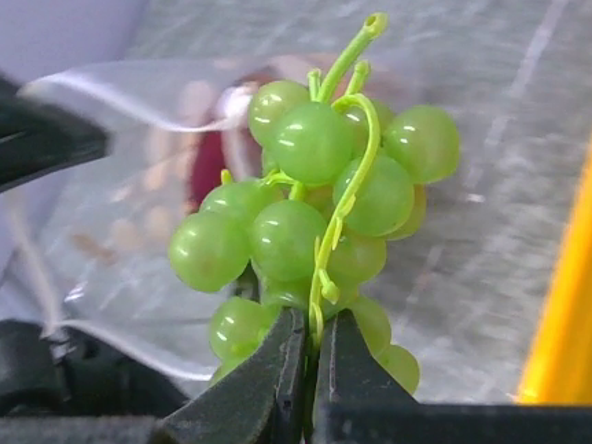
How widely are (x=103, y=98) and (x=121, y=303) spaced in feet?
1.22

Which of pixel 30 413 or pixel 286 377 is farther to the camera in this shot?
pixel 30 413

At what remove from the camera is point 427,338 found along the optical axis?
0.40 meters

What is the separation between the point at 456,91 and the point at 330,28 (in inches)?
6.14

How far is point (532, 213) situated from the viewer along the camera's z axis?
382 mm

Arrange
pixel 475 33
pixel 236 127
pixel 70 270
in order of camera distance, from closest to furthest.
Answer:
pixel 236 127 < pixel 475 33 < pixel 70 270

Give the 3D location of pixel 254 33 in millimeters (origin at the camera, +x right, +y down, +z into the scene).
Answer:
(-40, -188, 610)

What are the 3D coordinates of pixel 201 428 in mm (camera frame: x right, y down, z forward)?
(-12, 26, 74)

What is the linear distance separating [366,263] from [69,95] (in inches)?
8.30

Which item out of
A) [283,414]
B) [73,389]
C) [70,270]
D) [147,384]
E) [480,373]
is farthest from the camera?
[70,270]

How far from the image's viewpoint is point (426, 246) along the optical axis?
1.392 feet

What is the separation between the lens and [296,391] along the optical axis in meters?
0.09

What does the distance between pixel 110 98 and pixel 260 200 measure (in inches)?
6.70

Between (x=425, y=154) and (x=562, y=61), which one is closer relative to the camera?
(x=425, y=154)

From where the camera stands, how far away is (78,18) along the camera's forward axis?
72.6 centimetres

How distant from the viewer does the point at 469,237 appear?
1.330 ft

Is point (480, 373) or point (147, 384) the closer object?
point (480, 373)

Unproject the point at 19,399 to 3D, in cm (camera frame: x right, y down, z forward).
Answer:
(-20.9, 13.5, 46.6)

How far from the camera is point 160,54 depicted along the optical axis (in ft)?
2.32

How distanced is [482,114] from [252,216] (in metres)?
0.33

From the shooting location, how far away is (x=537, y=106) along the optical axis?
40.1 cm

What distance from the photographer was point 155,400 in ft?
1.78

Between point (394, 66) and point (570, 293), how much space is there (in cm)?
26.0
